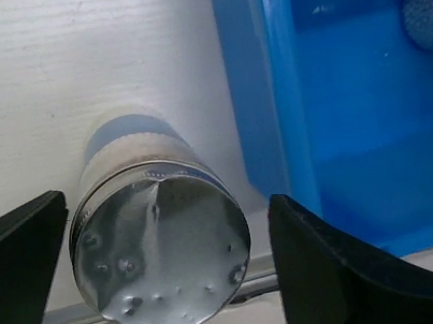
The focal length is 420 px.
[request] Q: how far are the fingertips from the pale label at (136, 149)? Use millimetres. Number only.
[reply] 23
